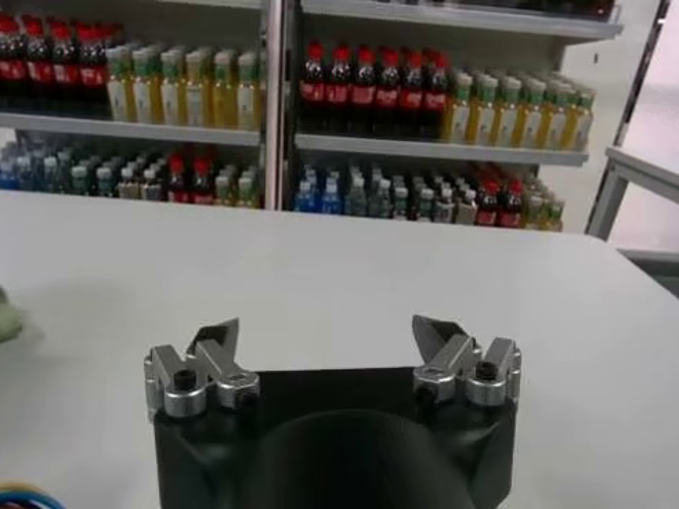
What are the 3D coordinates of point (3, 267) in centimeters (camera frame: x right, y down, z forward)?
(-30.8, 1.2, 41.4)

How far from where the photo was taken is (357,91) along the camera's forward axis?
131.7 cm

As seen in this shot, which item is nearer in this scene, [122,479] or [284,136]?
[122,479]

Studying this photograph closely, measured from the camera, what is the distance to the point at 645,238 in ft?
7.193

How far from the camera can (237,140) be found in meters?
1.330

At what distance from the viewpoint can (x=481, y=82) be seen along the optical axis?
131.2 centimetres

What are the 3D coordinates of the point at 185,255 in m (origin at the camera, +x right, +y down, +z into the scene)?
(-0.154, 0.001, 0.459)

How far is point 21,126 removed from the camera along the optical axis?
4.213 feet

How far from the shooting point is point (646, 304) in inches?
17.22

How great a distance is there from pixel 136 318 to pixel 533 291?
36.1cm

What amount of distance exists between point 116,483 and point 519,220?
4.694 ft

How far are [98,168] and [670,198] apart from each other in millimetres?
1568

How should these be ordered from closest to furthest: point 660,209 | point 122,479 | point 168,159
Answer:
point 122,479 < point 168,159 < point 660,209

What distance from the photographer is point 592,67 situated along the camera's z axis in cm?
143.3

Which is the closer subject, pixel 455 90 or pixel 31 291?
pixel 31 291

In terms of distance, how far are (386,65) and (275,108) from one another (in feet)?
1.170

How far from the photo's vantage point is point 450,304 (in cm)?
41.2

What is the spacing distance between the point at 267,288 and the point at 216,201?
1073mm

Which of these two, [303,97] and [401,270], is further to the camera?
[303,97]

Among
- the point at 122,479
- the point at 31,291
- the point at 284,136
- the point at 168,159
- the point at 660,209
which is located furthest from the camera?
the point at 660,209

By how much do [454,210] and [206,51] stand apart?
0.879m

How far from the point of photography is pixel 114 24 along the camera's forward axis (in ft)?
4.633

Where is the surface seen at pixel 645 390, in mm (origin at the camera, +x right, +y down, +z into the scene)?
(219, 98, 326)
